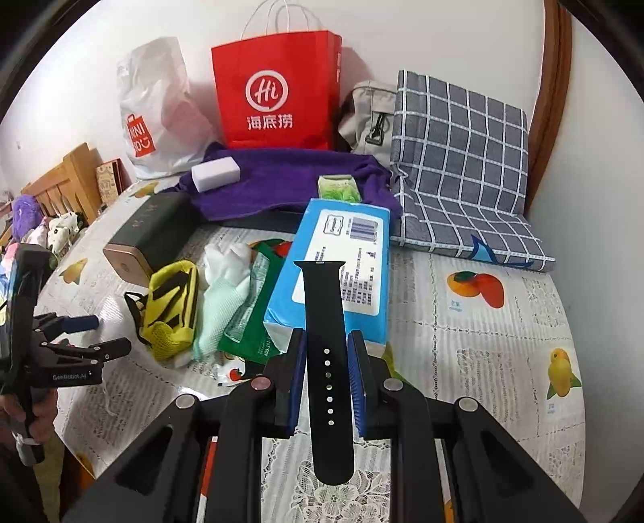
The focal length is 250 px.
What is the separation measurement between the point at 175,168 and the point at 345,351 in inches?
20.79

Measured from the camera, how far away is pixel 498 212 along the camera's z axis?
0.355 meters

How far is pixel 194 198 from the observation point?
14.59 inches

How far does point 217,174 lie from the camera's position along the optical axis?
36.8 cm

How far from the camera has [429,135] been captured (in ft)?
1.034

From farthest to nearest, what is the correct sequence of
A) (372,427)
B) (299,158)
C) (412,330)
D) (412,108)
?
(299,158) → (412,108) → (412,330) → (372,427)

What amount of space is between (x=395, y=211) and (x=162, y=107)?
0.463 m

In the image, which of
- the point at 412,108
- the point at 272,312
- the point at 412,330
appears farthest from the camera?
the point at 412,108

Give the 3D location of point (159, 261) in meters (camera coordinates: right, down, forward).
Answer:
(-0.204, -0.015, 0.251)

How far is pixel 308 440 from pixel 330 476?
8.5 cm

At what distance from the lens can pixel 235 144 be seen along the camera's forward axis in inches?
17.65

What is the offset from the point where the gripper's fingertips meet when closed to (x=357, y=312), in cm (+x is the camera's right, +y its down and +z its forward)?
(2.0, -0.9, 4.4)

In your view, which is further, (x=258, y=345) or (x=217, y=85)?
(x=217, y=85)

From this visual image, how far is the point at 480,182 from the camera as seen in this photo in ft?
1.120

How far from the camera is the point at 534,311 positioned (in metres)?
0.235

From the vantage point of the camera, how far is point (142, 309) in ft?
0.720

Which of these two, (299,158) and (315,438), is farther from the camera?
(299,158)

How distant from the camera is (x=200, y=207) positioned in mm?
301

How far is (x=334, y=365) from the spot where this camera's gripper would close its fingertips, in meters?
0.021

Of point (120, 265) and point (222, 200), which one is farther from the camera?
point (222, 200)

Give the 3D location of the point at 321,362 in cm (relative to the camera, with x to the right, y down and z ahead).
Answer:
(-0.3, 4.1, 10.9)

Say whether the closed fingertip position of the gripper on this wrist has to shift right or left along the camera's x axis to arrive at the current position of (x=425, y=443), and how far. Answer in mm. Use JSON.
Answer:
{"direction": "right", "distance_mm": 24}

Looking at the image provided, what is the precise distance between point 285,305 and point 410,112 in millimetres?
334

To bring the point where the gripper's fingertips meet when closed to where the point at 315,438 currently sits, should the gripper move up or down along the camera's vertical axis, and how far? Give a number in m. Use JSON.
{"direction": "down", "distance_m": 0.037}

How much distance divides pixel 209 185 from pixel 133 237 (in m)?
0.187

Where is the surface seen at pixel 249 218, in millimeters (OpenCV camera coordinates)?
(-101, -71, 304)

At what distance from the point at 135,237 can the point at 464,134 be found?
0.488m
